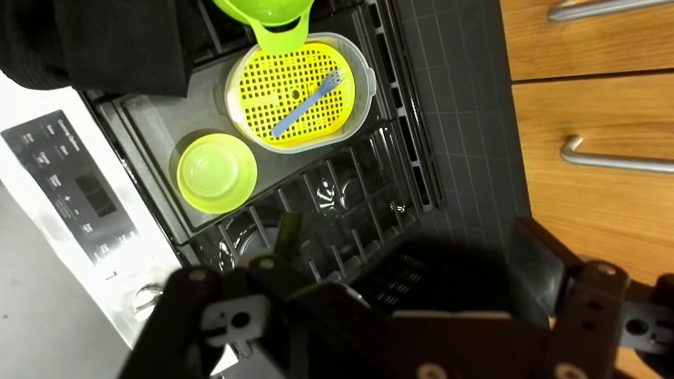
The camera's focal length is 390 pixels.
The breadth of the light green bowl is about 4.8 in.
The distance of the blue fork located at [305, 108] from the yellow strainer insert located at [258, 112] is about 3.4 in.
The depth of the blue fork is 25.9 in.
